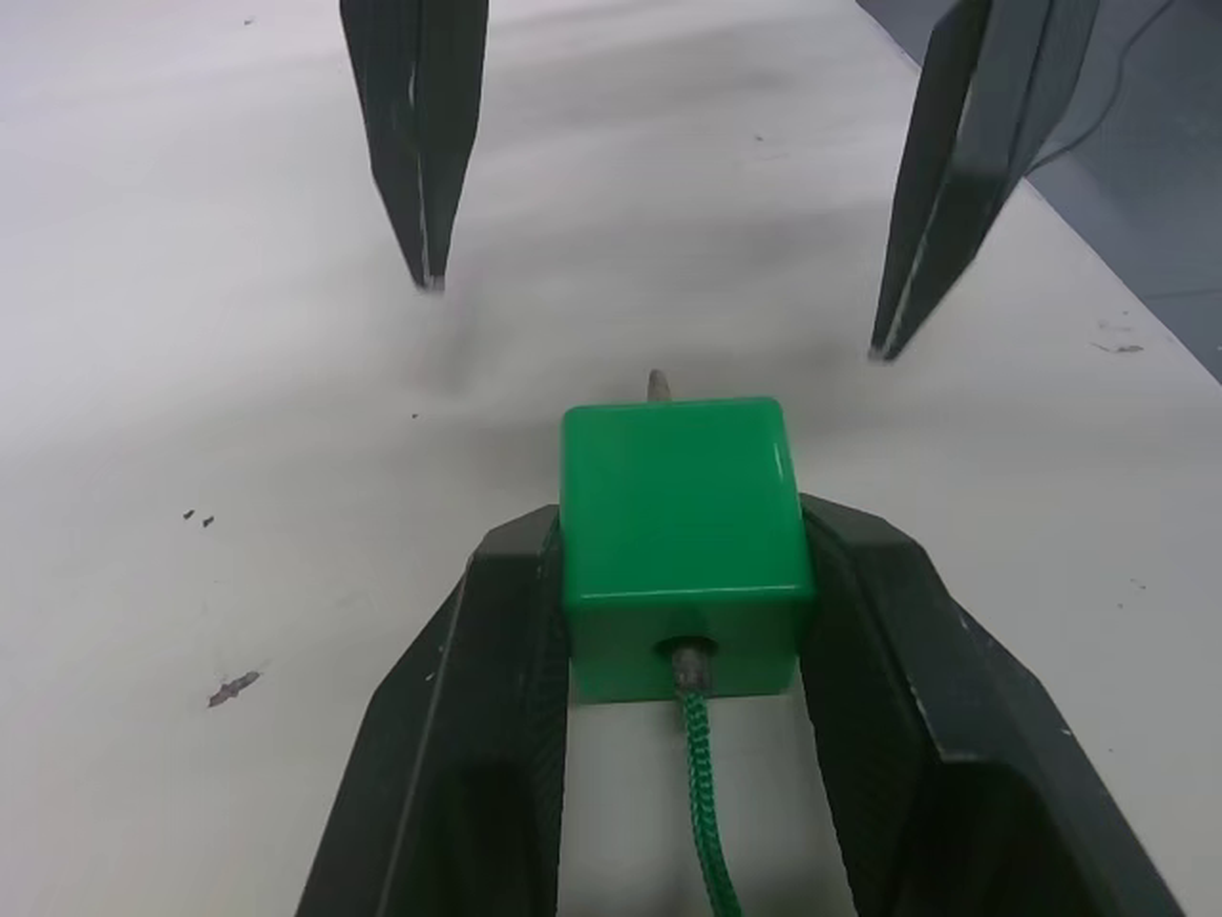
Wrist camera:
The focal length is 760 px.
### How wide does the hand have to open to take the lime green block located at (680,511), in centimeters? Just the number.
3

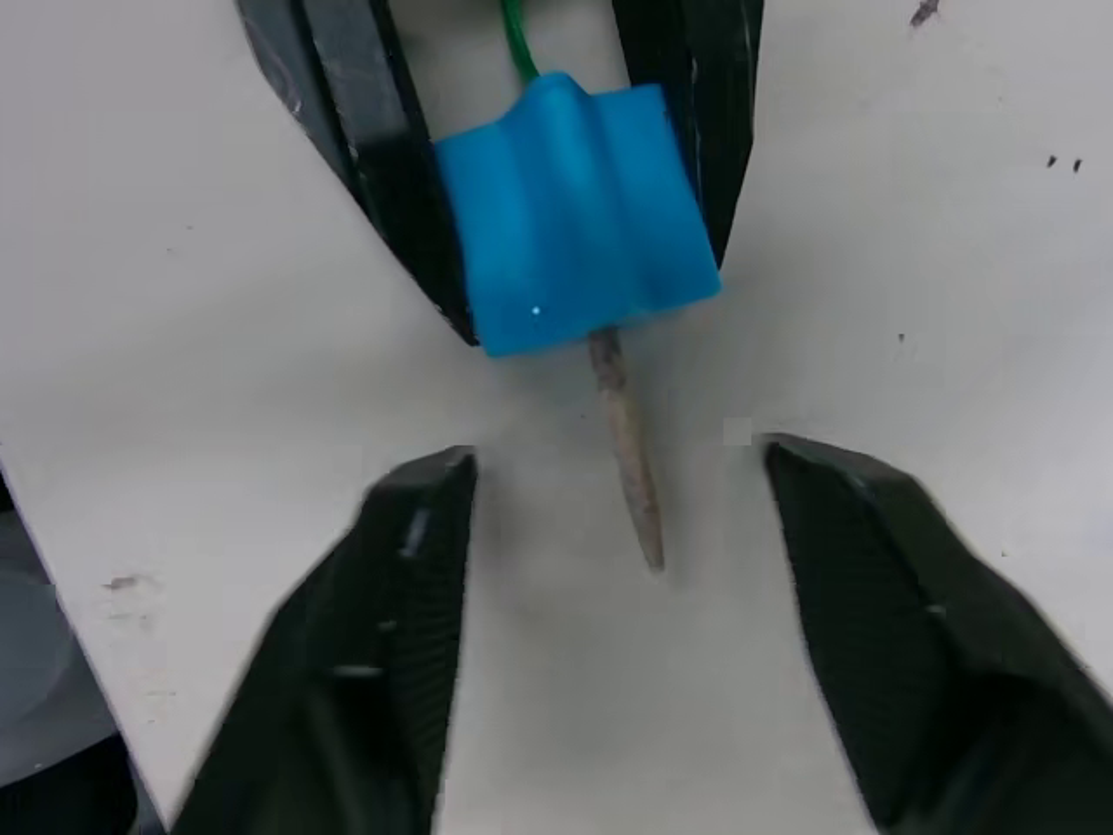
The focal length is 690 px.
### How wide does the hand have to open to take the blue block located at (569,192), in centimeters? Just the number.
3

